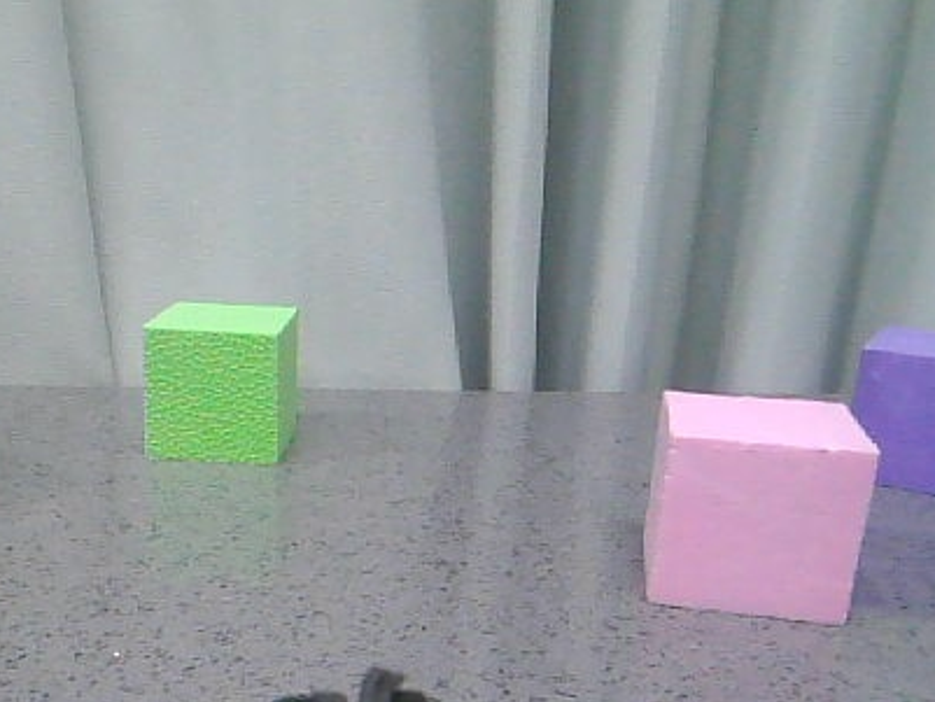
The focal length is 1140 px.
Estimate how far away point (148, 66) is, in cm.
58.9
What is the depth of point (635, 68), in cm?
61.5
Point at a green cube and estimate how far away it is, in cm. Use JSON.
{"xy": [220, 362], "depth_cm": 49.7}
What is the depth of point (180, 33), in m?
0.58
